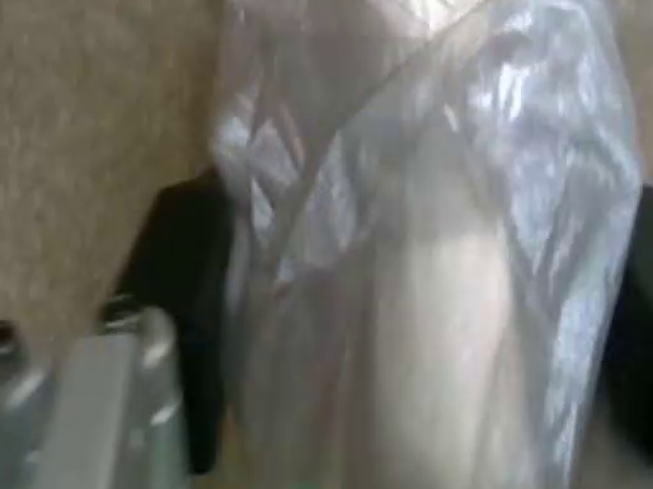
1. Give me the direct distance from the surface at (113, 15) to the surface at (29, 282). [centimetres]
Looks like 12.6 centimetres.
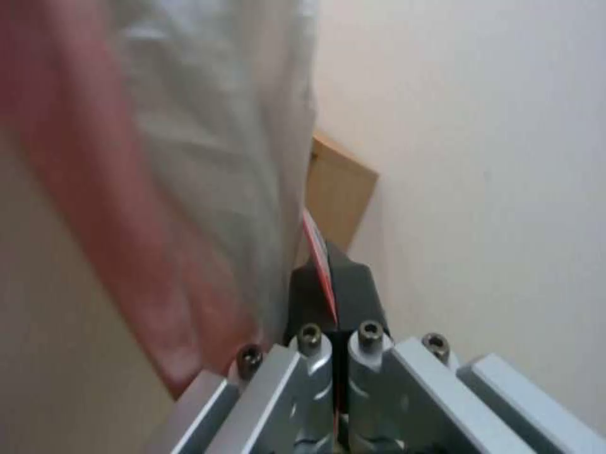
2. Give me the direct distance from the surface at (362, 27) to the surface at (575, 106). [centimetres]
Looks like 40.8 centimetres.
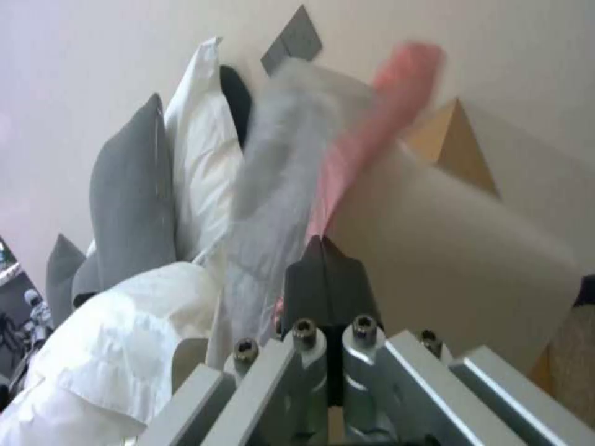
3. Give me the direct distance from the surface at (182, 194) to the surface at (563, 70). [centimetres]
Looks like 86.3 centimetres.
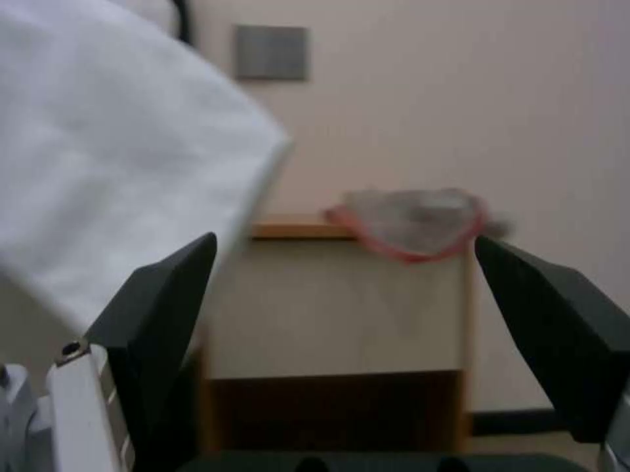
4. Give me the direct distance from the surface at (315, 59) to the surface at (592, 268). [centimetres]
Looks like 81.4 centimetres.
